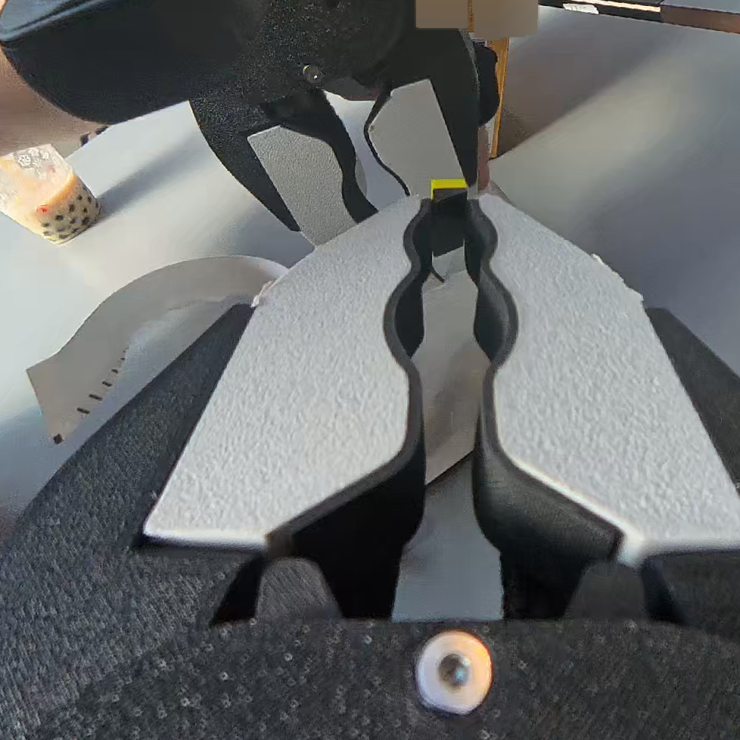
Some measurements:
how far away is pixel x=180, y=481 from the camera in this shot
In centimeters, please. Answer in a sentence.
It's about 7.5 centimetres away.
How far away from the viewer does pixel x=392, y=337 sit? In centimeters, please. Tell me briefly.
8.9 centimetres, roughly.
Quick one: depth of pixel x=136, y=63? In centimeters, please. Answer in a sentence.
The camera is 10.2 centimetres from pixel x=136, y=63.
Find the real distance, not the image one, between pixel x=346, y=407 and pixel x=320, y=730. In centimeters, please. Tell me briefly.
approx 3.5 centimetres
